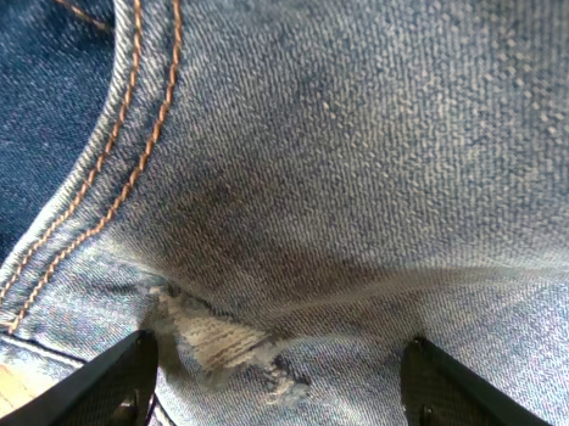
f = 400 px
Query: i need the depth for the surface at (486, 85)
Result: About 2.6 inches
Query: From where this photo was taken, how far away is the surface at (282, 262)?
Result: About 3.3 inches
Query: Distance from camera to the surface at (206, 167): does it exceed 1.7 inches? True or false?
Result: True
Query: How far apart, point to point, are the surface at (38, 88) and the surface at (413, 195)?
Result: About 2.8 inches
